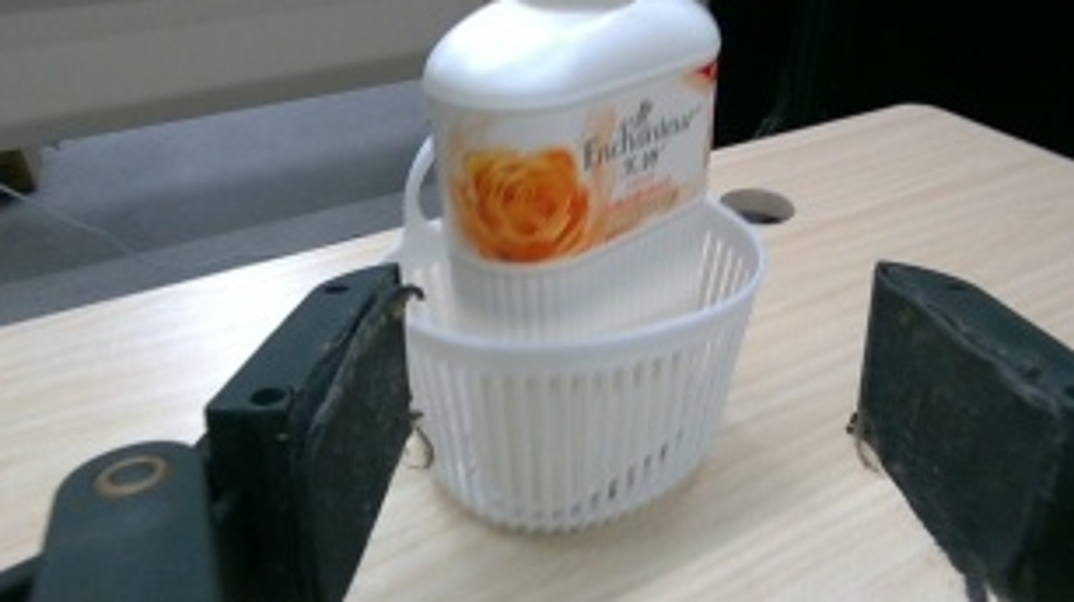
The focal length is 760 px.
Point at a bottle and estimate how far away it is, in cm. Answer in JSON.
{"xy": [568, 75], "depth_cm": 20.2}
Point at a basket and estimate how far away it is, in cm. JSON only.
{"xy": [575, 421], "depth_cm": 25.1}
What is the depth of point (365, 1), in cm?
151.4
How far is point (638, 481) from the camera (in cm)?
28.4
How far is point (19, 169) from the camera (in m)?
1.867
